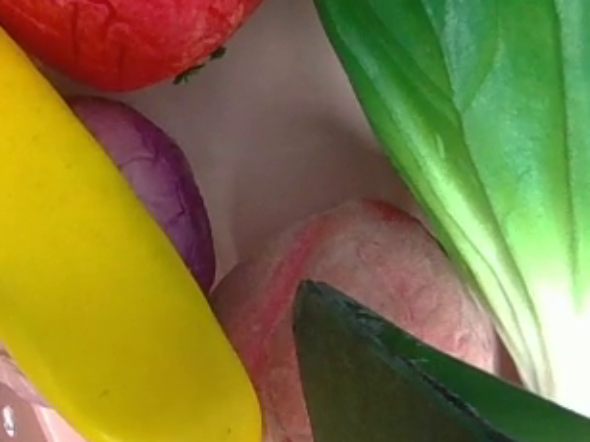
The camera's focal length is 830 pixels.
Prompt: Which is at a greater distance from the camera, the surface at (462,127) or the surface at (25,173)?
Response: The surface at (462,127).

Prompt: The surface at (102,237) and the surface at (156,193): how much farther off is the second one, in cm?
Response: 2.6 centimeters.

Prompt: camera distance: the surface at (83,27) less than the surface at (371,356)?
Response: No.

